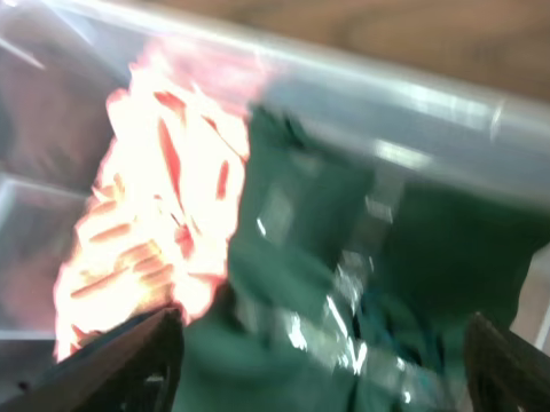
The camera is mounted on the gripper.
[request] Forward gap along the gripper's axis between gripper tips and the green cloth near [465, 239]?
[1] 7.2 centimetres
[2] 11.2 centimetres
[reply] 1
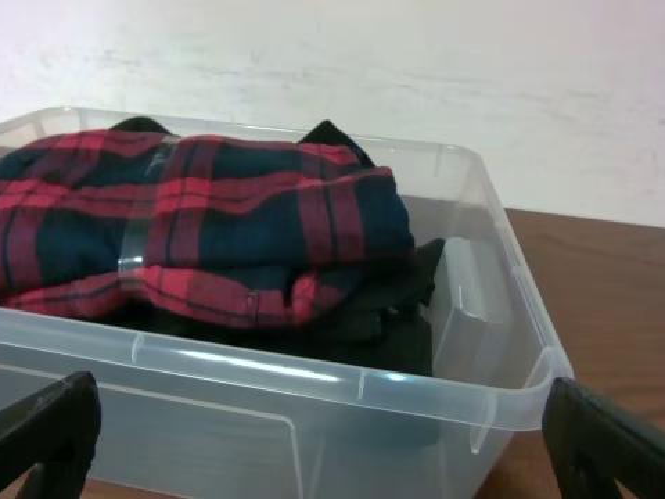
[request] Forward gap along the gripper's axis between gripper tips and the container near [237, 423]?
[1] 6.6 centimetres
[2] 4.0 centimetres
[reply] 1
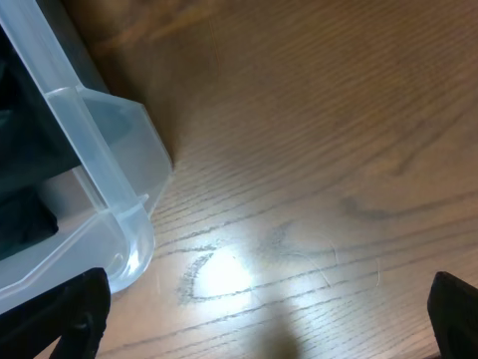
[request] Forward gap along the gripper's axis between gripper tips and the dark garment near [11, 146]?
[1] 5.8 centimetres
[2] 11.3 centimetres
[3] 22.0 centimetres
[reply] 2
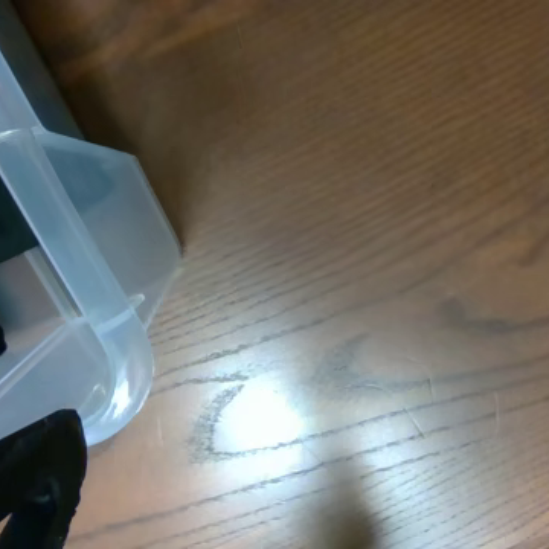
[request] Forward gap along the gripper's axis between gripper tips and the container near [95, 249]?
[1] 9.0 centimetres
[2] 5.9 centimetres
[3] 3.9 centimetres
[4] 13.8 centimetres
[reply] 2
